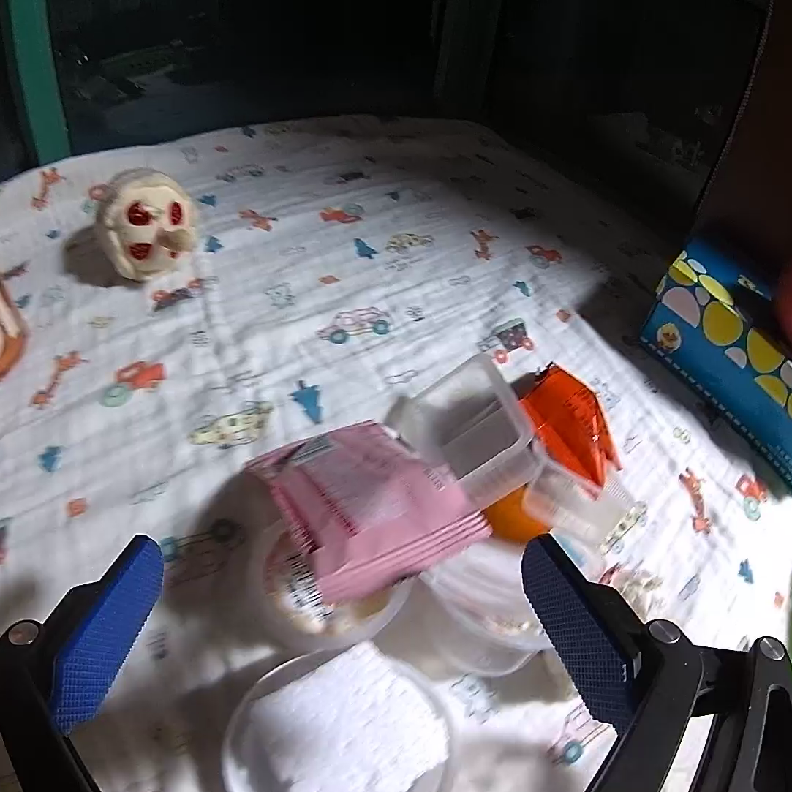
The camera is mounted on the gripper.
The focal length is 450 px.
To place the cloth seen at (113, 465) at the pink packet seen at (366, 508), which direction across the image would it travel, left or right?
a. left
b. right
Answer: b
Look at the cloth seen at (113, 465). Is the pink packet farther from the camera than that, or closer?
a. closer
b. farther
Answer: a
Would the robot find the pink packet narrow enough for its fingers, which open to 0.02 m?
a. Yes
b. No
Answer: b
